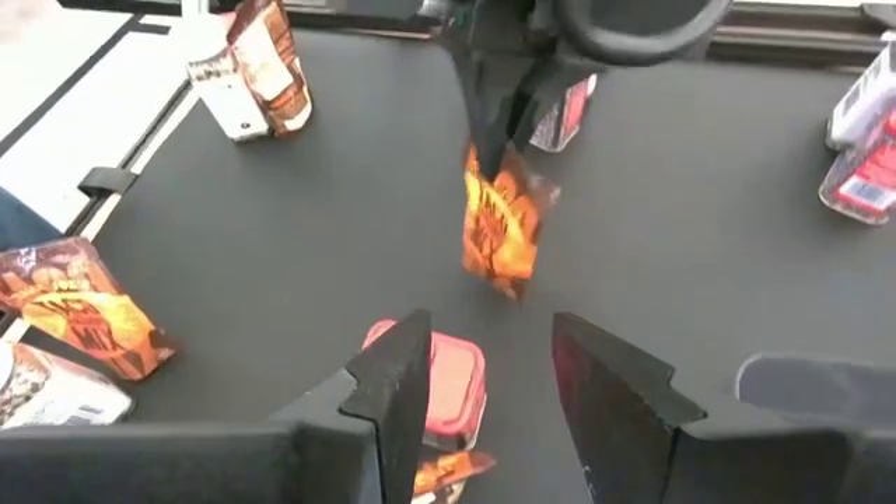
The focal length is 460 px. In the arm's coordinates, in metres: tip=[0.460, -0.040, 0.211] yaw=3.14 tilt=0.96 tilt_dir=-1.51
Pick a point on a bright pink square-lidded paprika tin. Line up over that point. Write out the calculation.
Bright pink square-lidded paprika tin: pixel (455, 410)
Spot straight below the gripper: (496, 476)
Offset right in the picture ≈ -0.019 m
Offset up in the picture ≈ 0.017 m
Picture right, in the arm's axes = (cos(yaw), sin(yaw)) = (cos(3.14), sin(3.14)) = (-1.000, 0.002)
Picture up, in the arm's axes = (-sin(yaw), cos(yaw)) = (-0.002, -1.000)
Move = offset right × picture right + offset up × picture up = -0.019 × (-1.000, 0.002) + 0.017 × (-0.002, -1.000) = (0.019, -0.017) m
Target = tip + move = (0.460, -0.040) + (0.019, -0.017) = (0.479, -0.057) m
Length of the move = √(0.019² + (-0.017)²) = 0.025 m
Lined up to begin with (within 0.02 m)? 0.025 ≥ 0.02, so no
